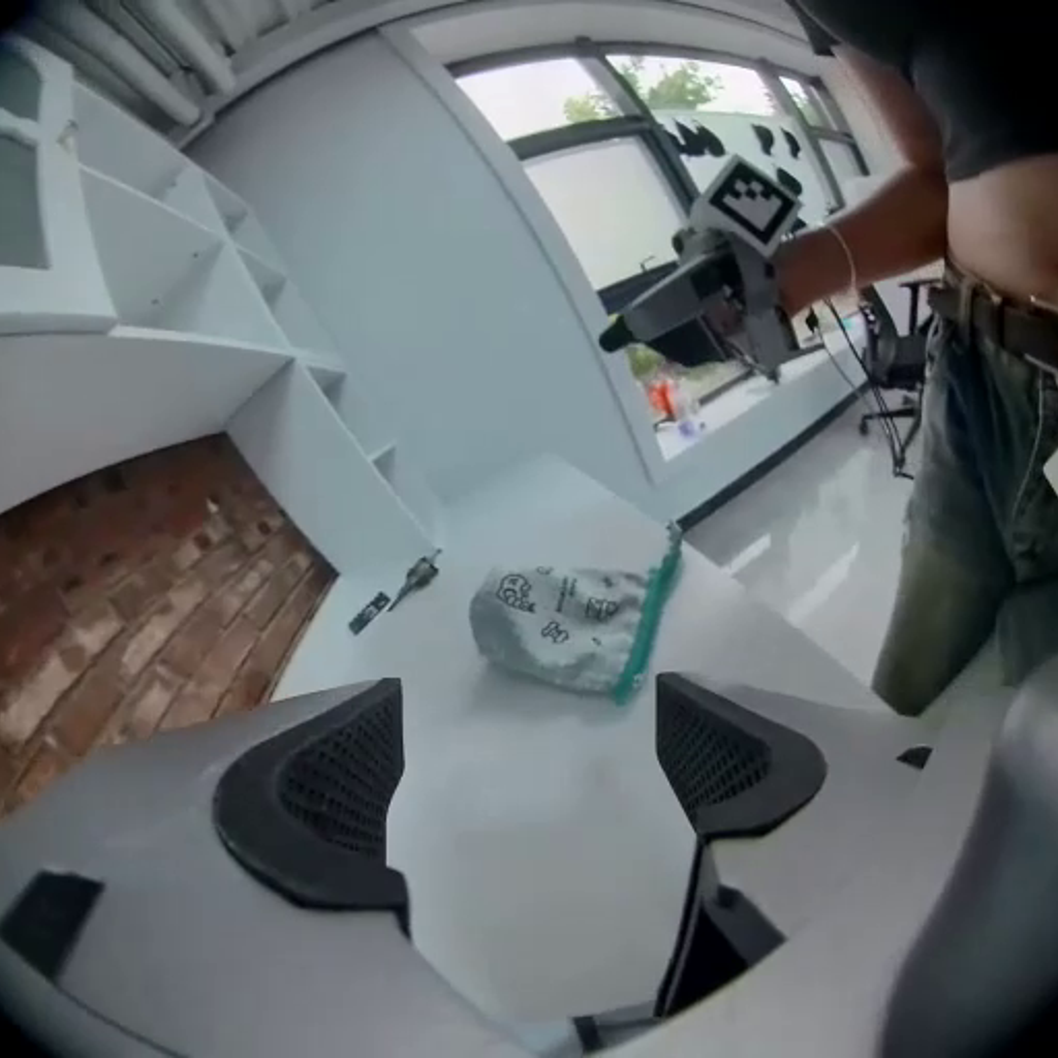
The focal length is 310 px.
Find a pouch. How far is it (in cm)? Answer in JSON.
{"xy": [558, 620], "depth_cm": 29.3}
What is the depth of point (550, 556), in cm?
45.7
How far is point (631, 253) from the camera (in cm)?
118.1
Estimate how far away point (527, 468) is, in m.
0.879
